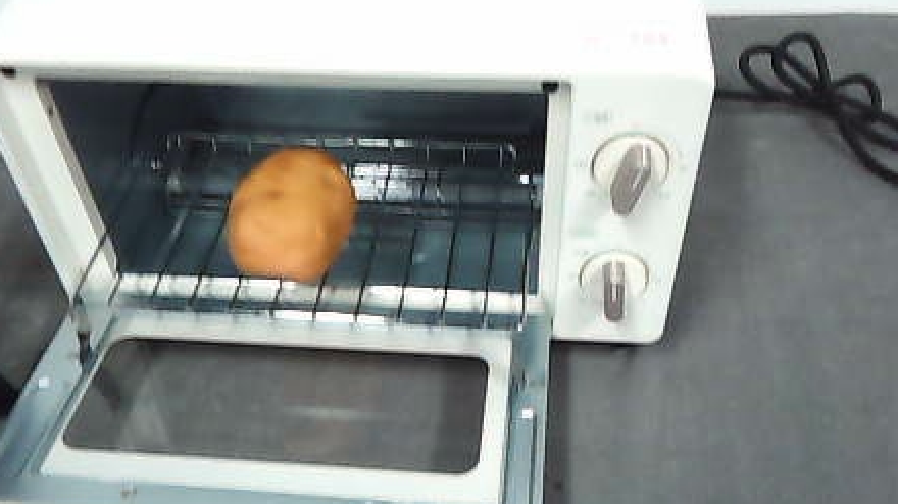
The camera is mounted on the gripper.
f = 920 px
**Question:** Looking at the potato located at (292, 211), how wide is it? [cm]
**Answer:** Somewhere near 6.7 cm.

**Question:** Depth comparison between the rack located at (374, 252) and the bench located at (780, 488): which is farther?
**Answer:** It's the rack.

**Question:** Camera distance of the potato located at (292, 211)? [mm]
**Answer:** That's 483 mm.

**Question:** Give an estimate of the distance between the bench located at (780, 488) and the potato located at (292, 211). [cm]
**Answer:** That's roughly 30.2 cm.

